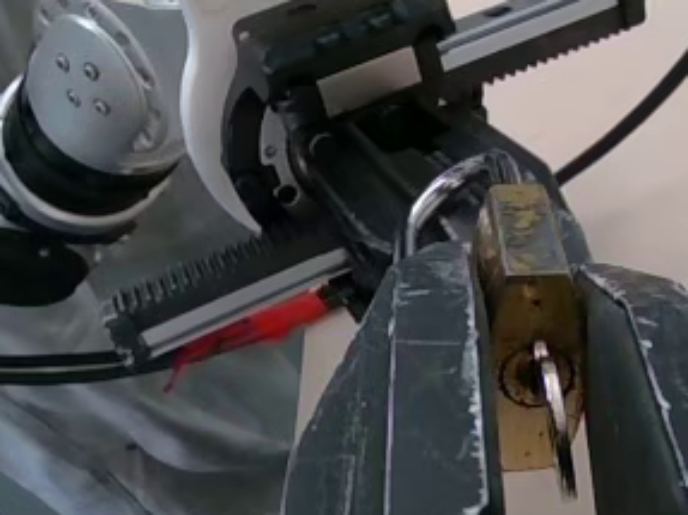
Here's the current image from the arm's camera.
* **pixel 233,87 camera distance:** 189 millimetres.
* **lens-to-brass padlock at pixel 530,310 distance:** 92 millimetres.
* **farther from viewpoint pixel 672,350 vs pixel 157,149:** Pixel 157,149.
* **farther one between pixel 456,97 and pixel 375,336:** Pixel 456,97.
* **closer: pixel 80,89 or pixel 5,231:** Pixel 80,89.
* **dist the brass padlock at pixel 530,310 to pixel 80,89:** 221 millimetres.
